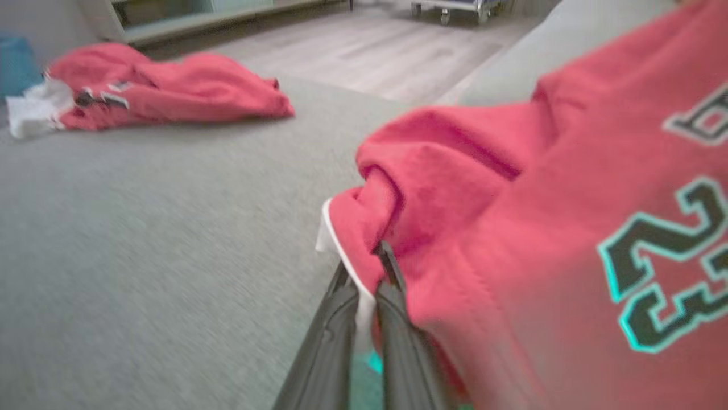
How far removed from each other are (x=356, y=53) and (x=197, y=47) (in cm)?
102.4

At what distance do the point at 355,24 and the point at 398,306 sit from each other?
260.0cm

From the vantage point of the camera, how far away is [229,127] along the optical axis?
0.855ft

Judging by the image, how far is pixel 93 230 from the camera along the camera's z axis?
0.18m

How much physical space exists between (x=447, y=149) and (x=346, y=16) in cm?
282.0

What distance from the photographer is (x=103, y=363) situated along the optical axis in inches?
4.85

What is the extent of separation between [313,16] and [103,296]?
2.84 metres

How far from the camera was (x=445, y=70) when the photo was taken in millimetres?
1457

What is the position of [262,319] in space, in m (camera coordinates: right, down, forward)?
(-0.049, 0.044, 0.134)

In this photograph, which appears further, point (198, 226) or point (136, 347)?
point (198, 226)

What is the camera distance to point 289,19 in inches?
89.55

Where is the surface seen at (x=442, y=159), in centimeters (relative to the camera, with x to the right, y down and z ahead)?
(3.1, -2.8, 11.2)

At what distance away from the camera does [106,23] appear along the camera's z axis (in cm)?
131.4

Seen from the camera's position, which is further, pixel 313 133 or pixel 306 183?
pixel 313 133

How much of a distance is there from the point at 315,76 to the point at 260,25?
1.22 metres

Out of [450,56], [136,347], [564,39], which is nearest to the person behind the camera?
[136,347]

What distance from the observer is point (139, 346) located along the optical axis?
12.8 cm

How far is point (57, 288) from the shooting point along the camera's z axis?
0.15 meters

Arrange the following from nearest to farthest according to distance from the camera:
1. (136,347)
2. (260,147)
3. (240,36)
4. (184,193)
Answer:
(136,347), (184,193), (260,147), (240,36)

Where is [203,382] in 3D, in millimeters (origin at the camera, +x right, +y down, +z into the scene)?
(-68, 66, 117)

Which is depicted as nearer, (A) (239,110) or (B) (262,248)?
(B) (262,248)

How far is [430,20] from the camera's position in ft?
7.37

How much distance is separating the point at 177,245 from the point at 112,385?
0.248 feet
